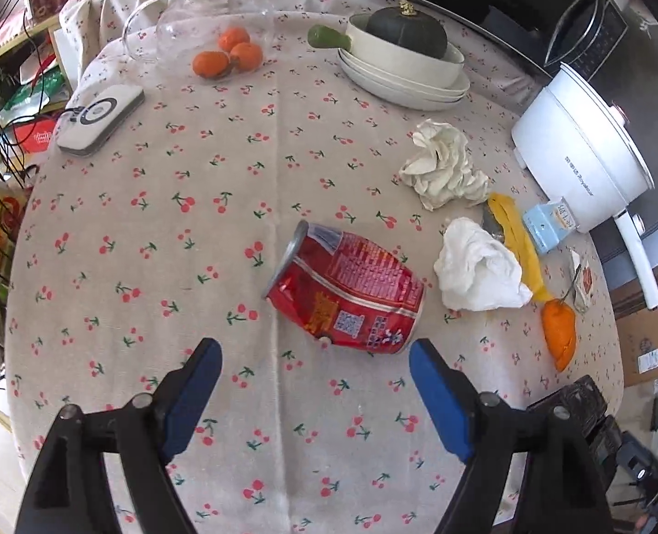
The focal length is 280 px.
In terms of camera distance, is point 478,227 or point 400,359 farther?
point 478,227

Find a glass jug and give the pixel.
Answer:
[189, 26]

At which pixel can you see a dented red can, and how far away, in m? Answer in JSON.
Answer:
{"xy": [350, 297], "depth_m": 0.141}

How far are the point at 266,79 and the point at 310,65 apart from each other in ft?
0.209

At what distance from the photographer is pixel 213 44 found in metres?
0.264

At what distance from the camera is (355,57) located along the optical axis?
10.07 inches

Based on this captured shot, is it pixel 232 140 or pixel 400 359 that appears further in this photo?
pixel 232 140

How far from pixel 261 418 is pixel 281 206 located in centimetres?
14.1

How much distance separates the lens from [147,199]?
0.171 metres

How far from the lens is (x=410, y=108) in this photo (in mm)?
295

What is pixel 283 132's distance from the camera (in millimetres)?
226

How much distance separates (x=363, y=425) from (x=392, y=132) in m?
0.267

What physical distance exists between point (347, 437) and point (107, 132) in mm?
310

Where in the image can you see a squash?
(407, 32)

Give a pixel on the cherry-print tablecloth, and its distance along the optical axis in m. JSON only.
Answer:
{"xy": [189, 237], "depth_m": 0.170}

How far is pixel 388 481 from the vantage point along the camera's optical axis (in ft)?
0.466

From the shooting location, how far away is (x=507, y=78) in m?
0.357

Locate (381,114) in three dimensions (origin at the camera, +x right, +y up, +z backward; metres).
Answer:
(0.059, 0.167, -0.274)

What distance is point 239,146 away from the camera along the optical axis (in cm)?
20.9

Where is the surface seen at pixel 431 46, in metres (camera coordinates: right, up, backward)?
(0.119, 0.249, -0.232)

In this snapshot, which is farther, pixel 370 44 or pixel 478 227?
pixel 370 44
